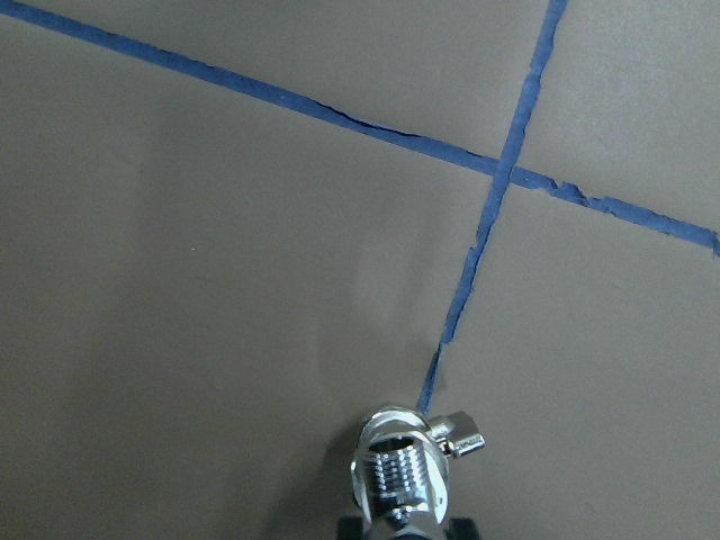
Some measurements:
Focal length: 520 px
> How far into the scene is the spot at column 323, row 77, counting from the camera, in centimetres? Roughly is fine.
30
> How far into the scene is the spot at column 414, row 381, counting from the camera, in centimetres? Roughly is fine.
30
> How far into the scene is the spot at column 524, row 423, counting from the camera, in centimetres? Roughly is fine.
29
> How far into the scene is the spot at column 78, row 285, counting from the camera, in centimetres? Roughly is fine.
30
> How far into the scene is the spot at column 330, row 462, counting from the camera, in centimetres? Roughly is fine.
30
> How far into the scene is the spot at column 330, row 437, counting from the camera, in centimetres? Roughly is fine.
30
